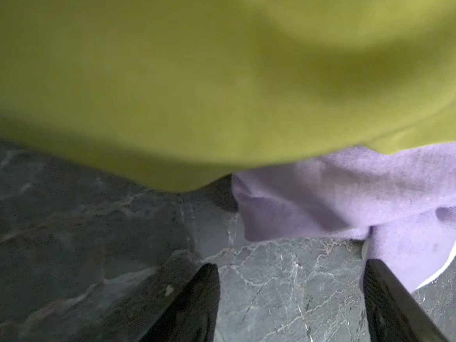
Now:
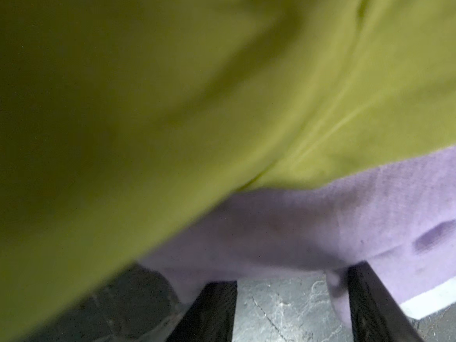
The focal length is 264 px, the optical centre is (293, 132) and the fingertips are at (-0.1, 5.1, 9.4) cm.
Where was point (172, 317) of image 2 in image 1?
[228, 249]
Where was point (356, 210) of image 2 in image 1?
[403, 179]
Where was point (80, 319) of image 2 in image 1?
[168, 229]
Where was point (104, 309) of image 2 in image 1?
[185, 226]
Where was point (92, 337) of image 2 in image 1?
[174, 247]
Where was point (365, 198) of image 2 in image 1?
[409, 172]
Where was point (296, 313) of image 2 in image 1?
[305, 276]
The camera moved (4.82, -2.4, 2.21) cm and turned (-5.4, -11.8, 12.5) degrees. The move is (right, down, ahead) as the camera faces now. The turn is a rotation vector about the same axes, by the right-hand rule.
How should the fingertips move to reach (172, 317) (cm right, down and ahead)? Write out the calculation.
Same point in image 1: (228, 249)
Lens distortion: small
Without the rotation = (228, 249) rotated by (5.4, 11.8, -12.5) degrees = (307, 223)
Shift in x = 307 - 172 = 135 px
Pixels from centre = 307 - 293 = 14 px
Depth = (focal length * move right - pixels from centre * move ahead) / shift = (264 * 4.82 - 14 * 2.21) / 135 = (1272.48 - 30.94) / 135 = 1241.54 / 135 = 9.2 cm
Right of the camera ≈ -4.2 cm
Down from the camera ≈ 6.1 cm
From the fingertips = (right, down, depth) - fingertips = (-4.2, 6.1, 9.2) - (-0.1, 5.1, 9.4) = (-4.1, 1.0, -0.2) cm
Between the fingers? maybe
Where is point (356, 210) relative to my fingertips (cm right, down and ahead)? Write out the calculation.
Same point in image 1: (403, 179)
Lens distortion: small
Without the rotation = (403, 179) rotated by (5.4, 11.8, -12.5) degrees = (478, 124)
Shift in x = 478 - 356 = 122 px
Pixels from centre = 478 - 293 = 185 px
Depth = (focal length * move right - pixels from centre * move ahead) / shift = (264 * 4.82 - 185 * 2.21) / 122 = (1272.48 - 408.85) / 122 = 863.63 / 122 = 7.1 cm
Right of the camera = (x - centre x) * depth / focal length = (356 - 293) * 7.1 / 264 = 1.7 cm
Down from the camera = (y - centre y) * depth / focal length = (210 - 132) * 7.1 / 264 = 2.1 cm
From the fingertips = (right, down, depth) - fingertips = (1.7, 2.1, 7.1) - (-0.1, 5.1, 9.4) = (1.8, -3.0, -2.3) cm
Between the fingers? no
